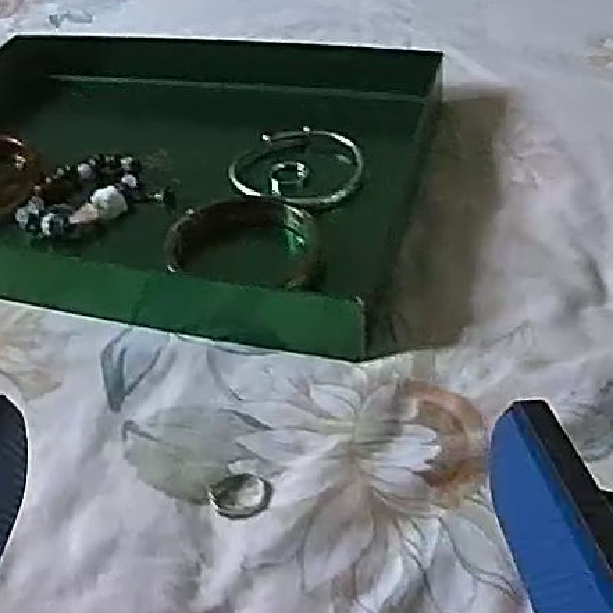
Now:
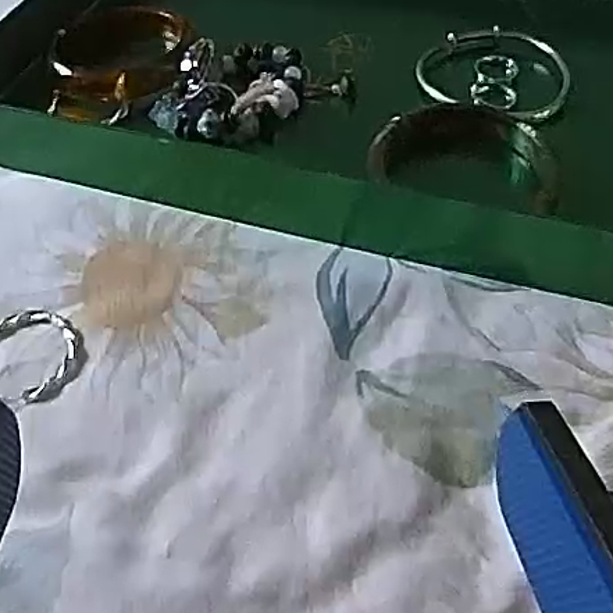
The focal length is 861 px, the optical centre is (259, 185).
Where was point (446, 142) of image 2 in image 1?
[238, 229]
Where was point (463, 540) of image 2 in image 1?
[189, 547]
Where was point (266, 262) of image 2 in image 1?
[66, 340]
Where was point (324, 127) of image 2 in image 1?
[144, 225]
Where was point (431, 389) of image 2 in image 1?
[178, 433]
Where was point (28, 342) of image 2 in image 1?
out of view
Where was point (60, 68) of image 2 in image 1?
out of view
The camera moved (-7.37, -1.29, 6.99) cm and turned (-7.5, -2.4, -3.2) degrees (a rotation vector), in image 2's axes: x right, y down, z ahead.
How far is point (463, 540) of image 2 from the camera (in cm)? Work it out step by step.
Same point in image 1: (189, 547)
Lens distortion: too large to triangulate
Depth: about 21.5 cm
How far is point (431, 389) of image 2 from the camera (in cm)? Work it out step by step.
Same point in image 1: (178, 433)
Lens distortion: too large to triangulate
Depth: about 25.6 cm
